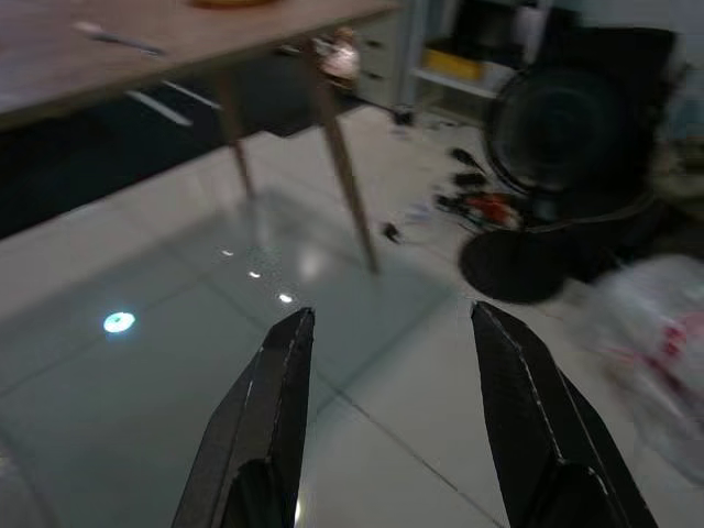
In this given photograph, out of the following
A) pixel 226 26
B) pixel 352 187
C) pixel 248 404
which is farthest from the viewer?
pixel 352 187

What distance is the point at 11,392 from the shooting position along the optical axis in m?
0.995

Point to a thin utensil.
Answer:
[122, 41]

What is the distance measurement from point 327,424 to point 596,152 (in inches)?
32.40

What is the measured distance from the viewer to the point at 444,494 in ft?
2.751

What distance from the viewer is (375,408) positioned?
96.2cm

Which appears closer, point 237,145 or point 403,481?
point 403,481

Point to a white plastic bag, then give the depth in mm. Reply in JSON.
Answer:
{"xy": [660, 352], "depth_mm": 878}

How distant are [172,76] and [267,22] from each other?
28.6cm

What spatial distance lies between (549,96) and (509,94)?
0.083 meters

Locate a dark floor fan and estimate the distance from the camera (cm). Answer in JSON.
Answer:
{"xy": [556, 132], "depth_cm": 97.8}

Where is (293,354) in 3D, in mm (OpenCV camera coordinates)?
(-13, 18, 88)

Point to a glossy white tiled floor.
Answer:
(133, 375)

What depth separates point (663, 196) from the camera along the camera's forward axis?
0.970 metres

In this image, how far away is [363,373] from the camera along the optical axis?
1.028 m

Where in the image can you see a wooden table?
(66, 66)

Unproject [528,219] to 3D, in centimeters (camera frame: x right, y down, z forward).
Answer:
(44.9, -11.3, 117.8)

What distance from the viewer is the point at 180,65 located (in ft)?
2.005

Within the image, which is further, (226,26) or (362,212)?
(362,212)

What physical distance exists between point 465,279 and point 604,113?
526mm

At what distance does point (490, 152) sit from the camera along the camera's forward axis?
3.423 ft

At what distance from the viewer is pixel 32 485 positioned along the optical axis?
0.855 metres
